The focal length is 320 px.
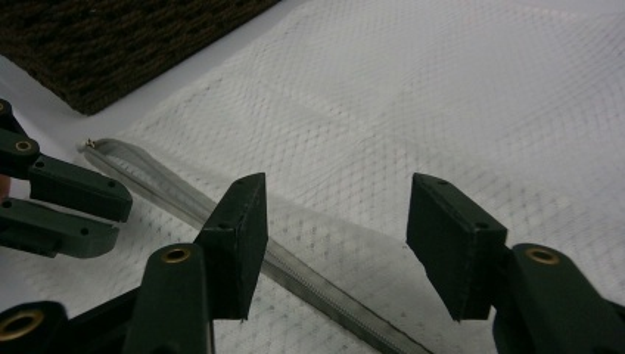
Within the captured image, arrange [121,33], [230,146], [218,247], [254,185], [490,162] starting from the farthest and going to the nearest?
[121,33] → [230,146] → [490,162] → [254,185] → [218,247]

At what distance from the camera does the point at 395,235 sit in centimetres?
15.4

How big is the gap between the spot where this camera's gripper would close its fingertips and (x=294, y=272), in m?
0.052

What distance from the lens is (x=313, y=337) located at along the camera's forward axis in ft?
0.430

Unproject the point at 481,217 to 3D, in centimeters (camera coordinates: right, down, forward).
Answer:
(3.9, 0.9, 7.4)

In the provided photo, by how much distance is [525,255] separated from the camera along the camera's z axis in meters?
0.065

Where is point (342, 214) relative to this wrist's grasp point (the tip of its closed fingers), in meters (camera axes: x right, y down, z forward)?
(0.007, 0.013, 0.052)

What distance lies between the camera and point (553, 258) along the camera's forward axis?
65 millimetres

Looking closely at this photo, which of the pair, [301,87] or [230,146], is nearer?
[230,146]

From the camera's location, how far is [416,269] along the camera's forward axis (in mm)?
135

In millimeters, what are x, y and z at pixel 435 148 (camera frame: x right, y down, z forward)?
(72, -17, 188)

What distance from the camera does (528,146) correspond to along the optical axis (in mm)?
182

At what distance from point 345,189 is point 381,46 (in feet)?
0.479

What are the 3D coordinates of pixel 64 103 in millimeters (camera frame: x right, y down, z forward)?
(-193, -57, 248)

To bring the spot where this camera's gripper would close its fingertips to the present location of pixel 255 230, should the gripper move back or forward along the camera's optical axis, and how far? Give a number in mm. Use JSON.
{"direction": "back", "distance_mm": 28}

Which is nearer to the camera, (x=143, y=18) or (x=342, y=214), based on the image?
(x=342, y=214)

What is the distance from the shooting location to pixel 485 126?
0.195 m

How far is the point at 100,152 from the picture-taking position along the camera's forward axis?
196mm

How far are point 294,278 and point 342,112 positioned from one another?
11.5cm

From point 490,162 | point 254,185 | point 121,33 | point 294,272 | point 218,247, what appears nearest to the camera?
point 218,247

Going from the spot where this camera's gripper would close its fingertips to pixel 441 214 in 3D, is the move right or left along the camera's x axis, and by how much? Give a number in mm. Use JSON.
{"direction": "right", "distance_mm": 24}

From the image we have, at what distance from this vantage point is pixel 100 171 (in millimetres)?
194

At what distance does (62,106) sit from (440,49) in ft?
0.972

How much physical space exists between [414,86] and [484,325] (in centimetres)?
16.3

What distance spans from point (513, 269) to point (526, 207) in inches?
4.53

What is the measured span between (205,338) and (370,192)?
0.439 feet

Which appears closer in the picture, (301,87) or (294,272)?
(294,272)
